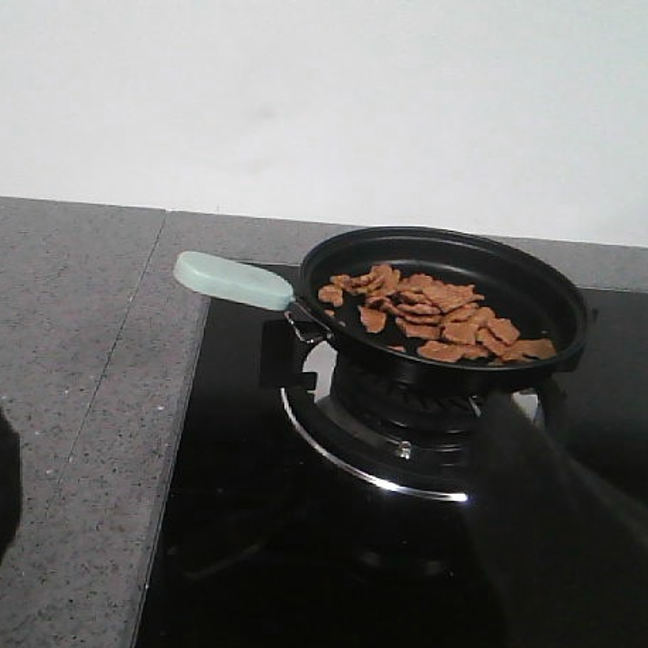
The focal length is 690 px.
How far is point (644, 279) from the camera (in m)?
0.625
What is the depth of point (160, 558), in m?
0.341
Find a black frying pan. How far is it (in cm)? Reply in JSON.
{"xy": [527, 290], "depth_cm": 44.7}
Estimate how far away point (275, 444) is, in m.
0.411
